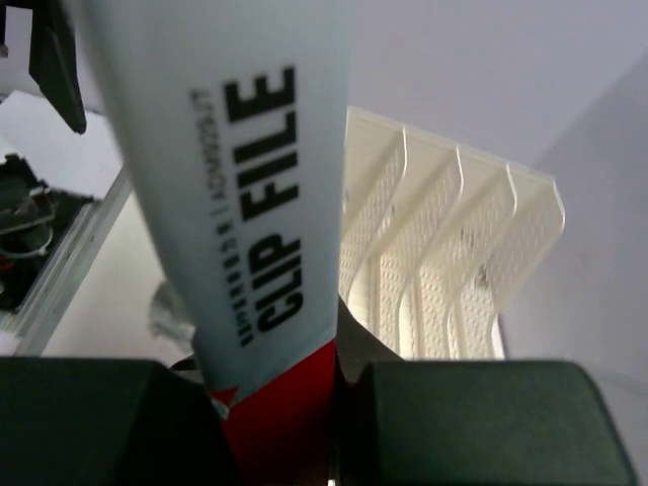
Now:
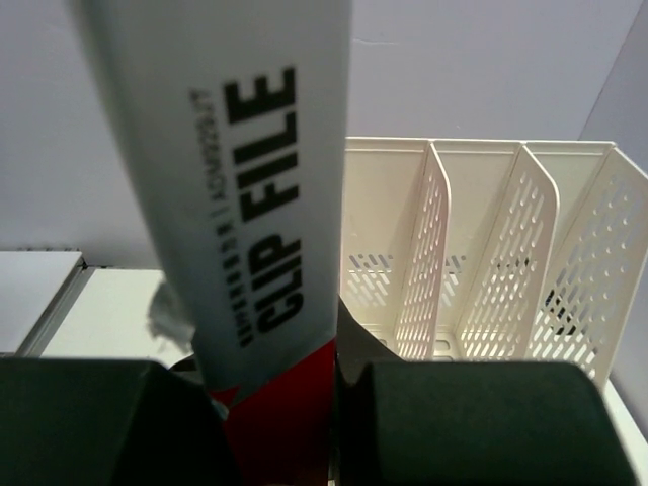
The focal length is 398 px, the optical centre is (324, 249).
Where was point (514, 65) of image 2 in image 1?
[516, 102]
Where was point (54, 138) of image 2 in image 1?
hidden
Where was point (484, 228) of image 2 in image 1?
[463, 209]
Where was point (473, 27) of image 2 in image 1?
[501, 69]
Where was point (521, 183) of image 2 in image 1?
[496, 191]
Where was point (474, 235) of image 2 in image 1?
[455, 211]
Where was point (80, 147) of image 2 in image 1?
hidden
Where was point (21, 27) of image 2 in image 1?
out of view
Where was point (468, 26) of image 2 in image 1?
[498, 67]
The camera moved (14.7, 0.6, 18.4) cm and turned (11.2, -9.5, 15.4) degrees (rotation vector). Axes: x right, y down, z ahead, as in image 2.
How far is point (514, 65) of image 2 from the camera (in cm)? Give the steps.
Match in image 1: (516, 102)
Lens distortion: small
Corrected for the turn = (516, 102) rotated by (-11.2, 9.5, -15.4) degrees = (549, 121)
Parallax in y = 121 - 65 = 56 px
Pixels from centre = 121 - 249 = -128 px
Depth = (focal length * move down - pixels from centre * move ahead) / parallax = (398 * 0.6 - (-128) * 18.4) / 56 = (238.8 - (-2355.2)) / 56 = 2594 / 56 = 46.3 cm
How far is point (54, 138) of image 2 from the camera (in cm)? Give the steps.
Match in image 1: hidden, so can't triangulate
Depth: about 51.3 cm
